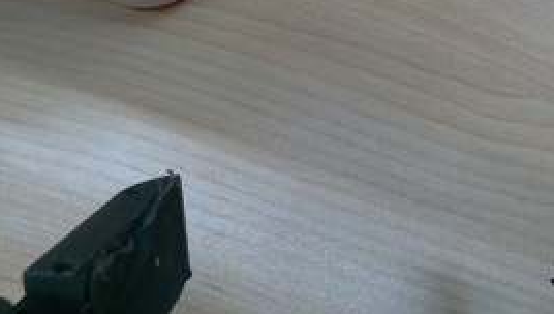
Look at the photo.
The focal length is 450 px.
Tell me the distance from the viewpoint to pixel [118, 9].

Approx. 16.6 centimeters

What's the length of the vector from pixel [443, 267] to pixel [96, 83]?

Approx. 12.2 centimeters

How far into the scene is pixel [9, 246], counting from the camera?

Approx. 13.0 centimeters

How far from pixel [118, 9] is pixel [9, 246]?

Approx. 8.6 centimeters

